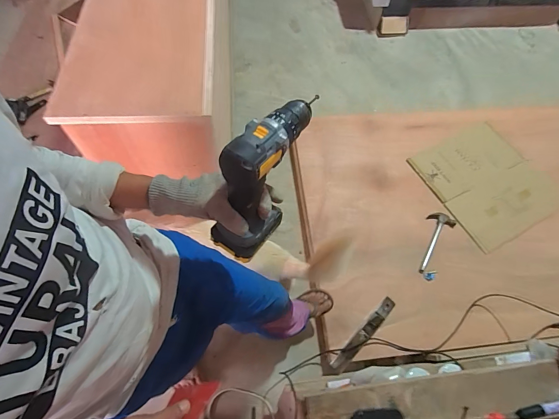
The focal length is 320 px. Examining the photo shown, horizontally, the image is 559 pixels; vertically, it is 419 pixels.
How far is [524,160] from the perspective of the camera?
1564mm

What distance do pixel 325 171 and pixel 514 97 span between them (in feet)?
3.908

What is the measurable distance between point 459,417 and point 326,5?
8.182ft

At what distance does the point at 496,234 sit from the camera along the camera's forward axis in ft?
4.668

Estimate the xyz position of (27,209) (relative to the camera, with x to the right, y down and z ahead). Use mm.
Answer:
(-182, 0, 228)

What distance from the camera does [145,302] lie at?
0.439 m

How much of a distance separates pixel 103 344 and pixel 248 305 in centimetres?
37.2

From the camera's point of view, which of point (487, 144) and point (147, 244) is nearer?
point (147, 244)

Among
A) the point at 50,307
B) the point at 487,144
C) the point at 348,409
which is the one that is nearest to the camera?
the point at 50,307

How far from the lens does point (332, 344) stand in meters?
1.189

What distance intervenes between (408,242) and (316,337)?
57.3 centimetres

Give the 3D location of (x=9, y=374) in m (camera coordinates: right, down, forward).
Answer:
(-0.195, 0.120, 0.228)

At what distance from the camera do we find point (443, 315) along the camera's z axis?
1.258 m

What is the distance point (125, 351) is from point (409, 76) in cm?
212.8

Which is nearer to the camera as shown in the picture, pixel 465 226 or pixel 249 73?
pixel 465 226

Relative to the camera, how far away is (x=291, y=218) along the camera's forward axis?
1.504 metres

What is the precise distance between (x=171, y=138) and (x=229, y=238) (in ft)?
1.247

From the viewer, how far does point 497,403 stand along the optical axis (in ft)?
1.647

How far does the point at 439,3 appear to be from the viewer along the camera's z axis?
199.1cm

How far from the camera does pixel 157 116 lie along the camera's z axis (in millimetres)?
674

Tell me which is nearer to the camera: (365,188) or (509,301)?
(509,301)

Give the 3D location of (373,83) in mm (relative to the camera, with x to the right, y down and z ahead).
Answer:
(603, -807, 2022)

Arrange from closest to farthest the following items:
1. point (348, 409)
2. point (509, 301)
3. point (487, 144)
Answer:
point (348, 409) → point (509, 301) → point (487, 144)
